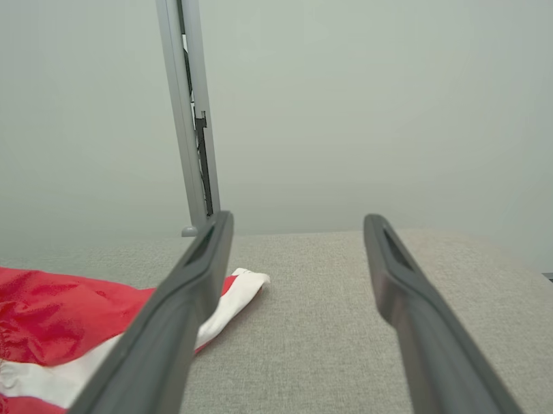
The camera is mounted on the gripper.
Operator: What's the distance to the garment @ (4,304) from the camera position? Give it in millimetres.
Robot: The garment @ (4,304) sits about 266mm away.
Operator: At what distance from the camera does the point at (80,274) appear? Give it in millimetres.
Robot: Maybe 403mm.
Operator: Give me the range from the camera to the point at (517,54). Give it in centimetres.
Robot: Close to 62.6cm.
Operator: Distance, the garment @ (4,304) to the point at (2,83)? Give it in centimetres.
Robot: About 62.3cm apart.
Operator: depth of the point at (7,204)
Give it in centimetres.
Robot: Roughly 77.6cm from the viewpoint.
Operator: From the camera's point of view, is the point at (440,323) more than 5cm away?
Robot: Yes.
